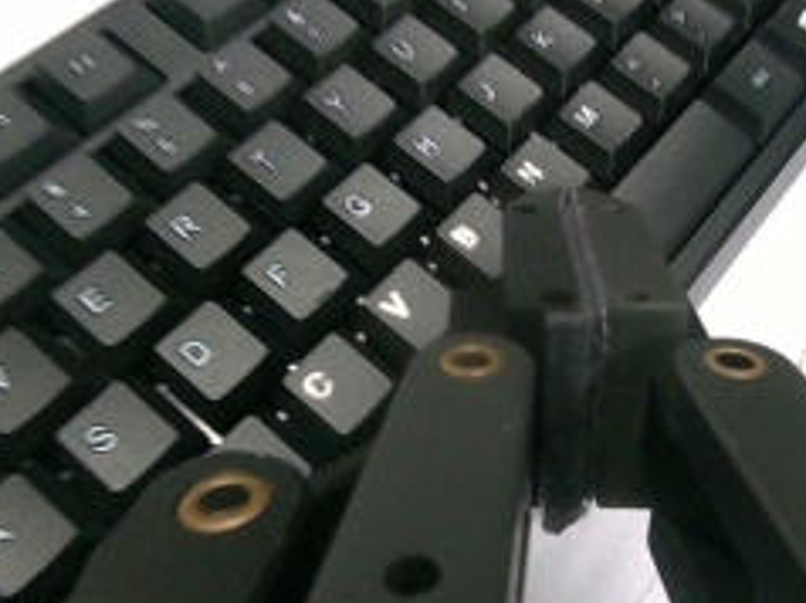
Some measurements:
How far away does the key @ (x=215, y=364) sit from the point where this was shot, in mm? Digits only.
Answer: 119
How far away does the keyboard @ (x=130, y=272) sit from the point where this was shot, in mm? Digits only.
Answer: 123
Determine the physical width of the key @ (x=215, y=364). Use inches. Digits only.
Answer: 0.7
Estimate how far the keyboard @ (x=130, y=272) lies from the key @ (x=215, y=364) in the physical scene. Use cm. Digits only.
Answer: 2.2
